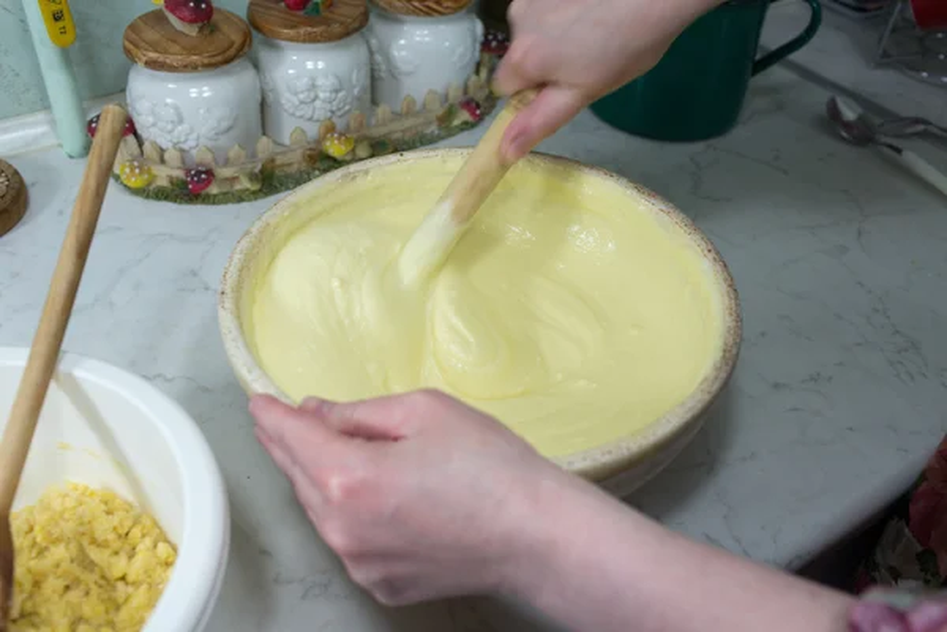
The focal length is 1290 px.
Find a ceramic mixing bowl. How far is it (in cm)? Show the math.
Location: (592, 462)
Edges: (237, 244), (729, 372)
Apparent size = sqrt((729 - 237)^2 + (372 - 244)^2) = 508 px
Real size ≈ 27.5 cm
Depth = focal length * real size / apparent size = 1290 * 27.5 / 508 = 69.8 cm
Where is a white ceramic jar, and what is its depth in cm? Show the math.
Location: (194, 87)
Edges: (131, 24), (254, 146)
Apparent size = sqrt((254 - 131)^2 + (146 - 24)^2) = 173 px
Real size ≈ 12.0 cm
Depth = focal length * real size / apparent size = 1290 * 12.0 / 173 = 89.5 cm
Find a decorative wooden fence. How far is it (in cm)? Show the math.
Location: (300, 141)
Edges: (117, 173), (486, 94)
Apparent size = sqrt((486 - 117)^2 + (173 - 94)^2) = 377 px
Real size ≈ 28.2 cm
Depth = focal length * real size / apparent size = 1290 * 28.2 / 377 = 96.5 cm
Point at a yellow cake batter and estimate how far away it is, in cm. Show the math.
Location: (496, 304)
Edges: (259, 285), (718, 323)
Apparent size = sqrt((718 - 259)^2 + (323 - 285)^2) = 461 px
Real size ≈ 28.6 cm
Depth = focal length * real size / apparent size = 1290 * 28.6 / 461 = 80.0 cm
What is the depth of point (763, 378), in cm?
85.0
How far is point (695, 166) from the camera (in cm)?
104.3
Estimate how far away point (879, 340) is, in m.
0.886
